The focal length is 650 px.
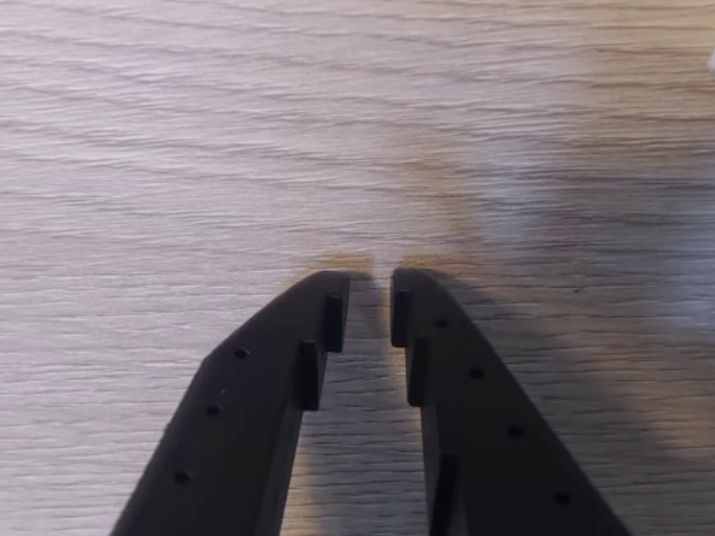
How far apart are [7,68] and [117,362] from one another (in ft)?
0.21

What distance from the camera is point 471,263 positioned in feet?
0.41

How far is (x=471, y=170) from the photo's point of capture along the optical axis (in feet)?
0.39

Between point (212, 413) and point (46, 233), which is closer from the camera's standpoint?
point (212, 413)

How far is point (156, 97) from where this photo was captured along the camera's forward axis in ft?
0.36

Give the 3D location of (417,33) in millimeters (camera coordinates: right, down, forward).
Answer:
(11, -42, 110)

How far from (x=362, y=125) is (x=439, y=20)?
2.4cm

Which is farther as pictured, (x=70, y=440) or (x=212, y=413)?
(x=70, y=440)

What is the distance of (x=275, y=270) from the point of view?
0.12 m

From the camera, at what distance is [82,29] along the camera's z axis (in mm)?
107

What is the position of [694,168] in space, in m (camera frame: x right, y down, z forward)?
(0.071, -0.019, 0.118)

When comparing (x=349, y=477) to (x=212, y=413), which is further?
(x=349, y=477)

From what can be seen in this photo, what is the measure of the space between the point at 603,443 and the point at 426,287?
0.06m

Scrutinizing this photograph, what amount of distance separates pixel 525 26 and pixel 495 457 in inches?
3.01

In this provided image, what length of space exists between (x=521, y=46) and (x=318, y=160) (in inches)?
1.72

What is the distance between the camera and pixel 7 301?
0.12 m

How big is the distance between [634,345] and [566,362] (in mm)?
16

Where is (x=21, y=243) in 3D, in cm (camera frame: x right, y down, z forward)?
(-6.8, -0.4, 11.8)

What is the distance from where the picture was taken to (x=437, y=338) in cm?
10.3

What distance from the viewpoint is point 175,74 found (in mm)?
110

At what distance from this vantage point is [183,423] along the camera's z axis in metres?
0.08
